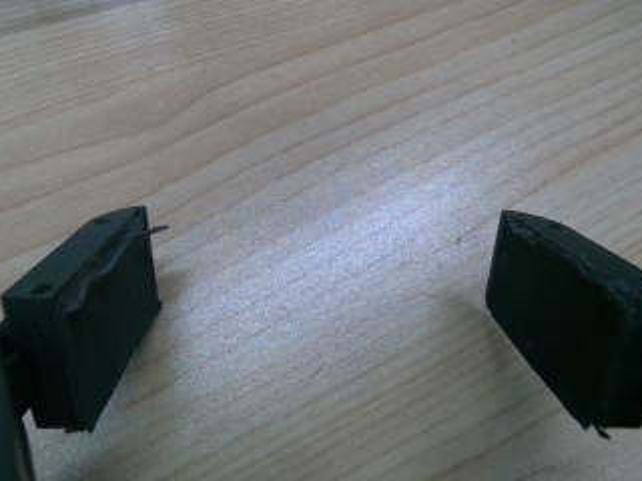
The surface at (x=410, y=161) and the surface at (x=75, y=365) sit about 3.9 inches from each other.
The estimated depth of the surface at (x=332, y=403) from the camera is 3.8 inches.
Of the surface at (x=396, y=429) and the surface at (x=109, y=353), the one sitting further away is the surface at (x=396, y=429).
